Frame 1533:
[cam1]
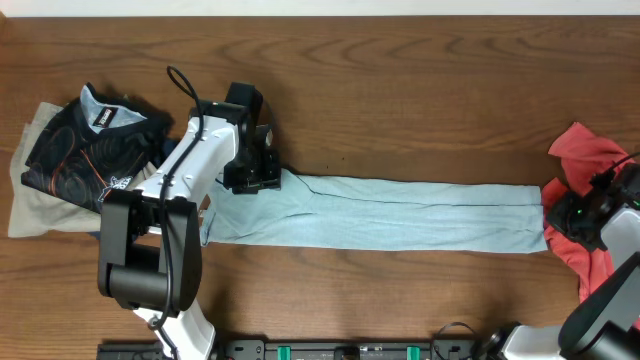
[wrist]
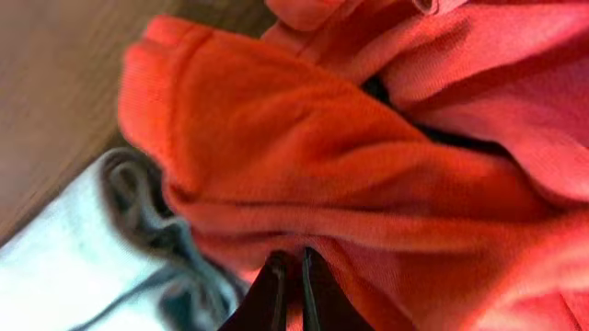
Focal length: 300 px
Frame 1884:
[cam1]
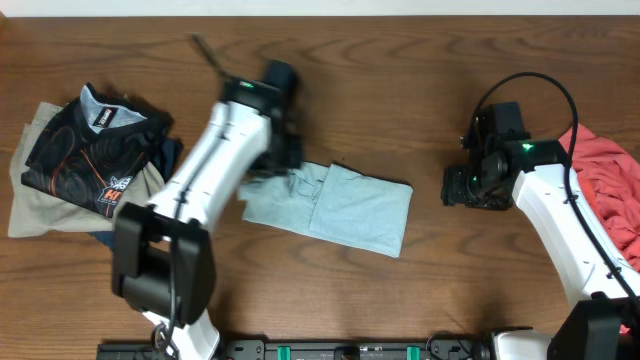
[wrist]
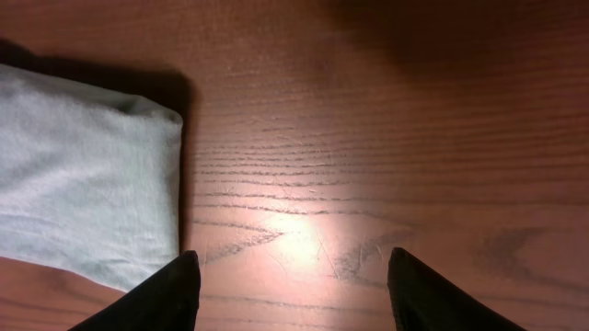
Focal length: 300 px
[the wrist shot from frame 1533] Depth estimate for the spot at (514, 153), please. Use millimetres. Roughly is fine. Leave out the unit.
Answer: 67
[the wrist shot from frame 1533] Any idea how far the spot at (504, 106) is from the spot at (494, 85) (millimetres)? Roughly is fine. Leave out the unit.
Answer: 7
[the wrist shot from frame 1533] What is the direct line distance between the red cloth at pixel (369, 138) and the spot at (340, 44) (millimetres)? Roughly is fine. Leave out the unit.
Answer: 29
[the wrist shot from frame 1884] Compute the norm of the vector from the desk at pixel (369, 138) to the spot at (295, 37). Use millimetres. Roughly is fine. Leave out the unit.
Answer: 70
